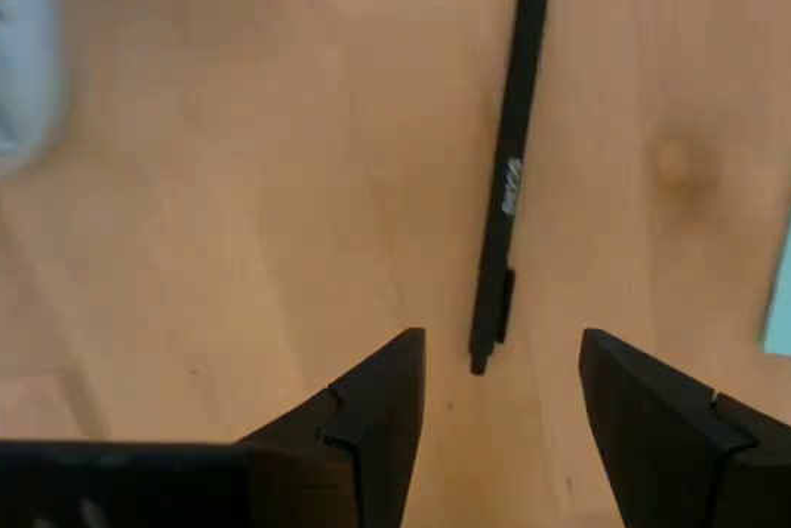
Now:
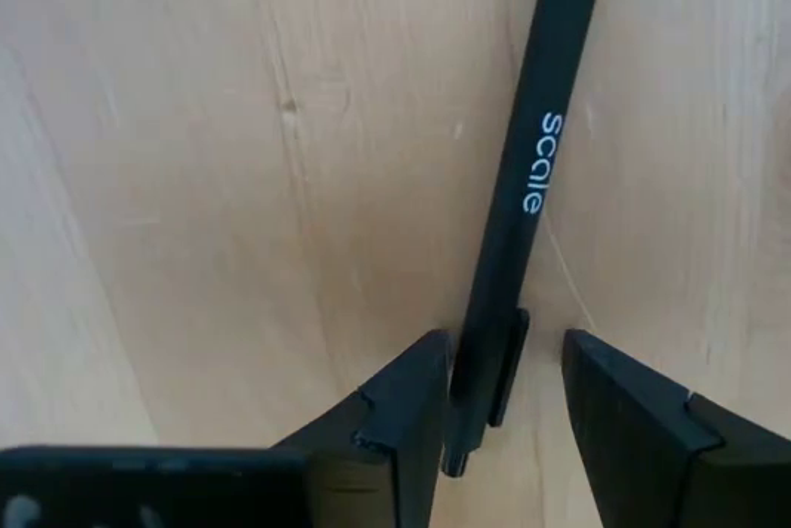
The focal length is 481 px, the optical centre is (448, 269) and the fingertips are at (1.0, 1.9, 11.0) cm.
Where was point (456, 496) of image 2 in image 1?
[480, 390]
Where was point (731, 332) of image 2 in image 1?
[640, 280]
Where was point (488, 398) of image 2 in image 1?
[494, 324]
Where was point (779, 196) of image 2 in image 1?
[656, 195]
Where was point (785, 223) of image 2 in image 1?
[662, 210]
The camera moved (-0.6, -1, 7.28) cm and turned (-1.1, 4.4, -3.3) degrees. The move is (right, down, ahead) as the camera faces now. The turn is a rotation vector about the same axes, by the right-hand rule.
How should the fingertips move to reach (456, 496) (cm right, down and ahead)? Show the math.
Match in image 1: (480, 390)
Lens distortion: small
With the camera's turn undone = (480, 390) rotated by (1.1, -4.4, 3.3) degrees = (436, 381)
Shift in y = 381 − 496 = -115 px
Pixels from centre = 381 − 269 = 112 px
Depth = (focal length × move down − pixels from centre × move ahead) ÷ shift = (481 × (-1) − 112 × 7.28) ÷ (-115) = (-481 − 815.36) ÷ (-115) = -1296.36 ÷ (-115) = 11.3 cm
Right of the camera = (x − centre x) × depth ÷ focal length = (456 − 448) × 11.3 ÷ 481 = 0.2 cm
Down from the camera = (y − centre y) × depth ÷ focal length = (496 − 269) × 11.3 ÷ 481 = 5.3 cm
Offset = (right, down, depth) − fingertips = (0.2, 5.3, 11.3) − (1.0, 1.9, 11.0) = (-0.8, 3.4, 0.3) cm
Is that point where the fingertips would close? no
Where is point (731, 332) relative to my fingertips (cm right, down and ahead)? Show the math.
Match in image 1: (640, 280)
Lens distortion: small
With the camera's turn undone = (640, 280) rotated by (1.1, -4.4, 3.3) degrees = (598, 280)
Shift in x = 598 − 731 = -133 px
Pixels from centre = 598 − 448 = 150 px
Depth = (focal length × move right − pixels from centre × move ahead) ÷ shift = (481 × (-0.6) − 150 × 7.28) ÷ (-133) = (-288.6 − 1092) ÷ (-133) = -1380.6 ÷ (-133) = 10.4 cm
Right of the camera = (x − centre x) × depth ÷ focal length = (731 − 448) × 10.4 ÷ 481 = 6.1 cm
Down from the camera = (y − centre y) × depth ÷ focal length = (332 − 269) × 10.4 ÷ 481 = 1.4 cm
Offset = (right, down, depth) − fingertips = (6.1, 1.4, 10.4) − (1.0, 1.9, 11.0) = (5.1, -0.5, -0.6) cm
Is that point where the fingertips would close? no
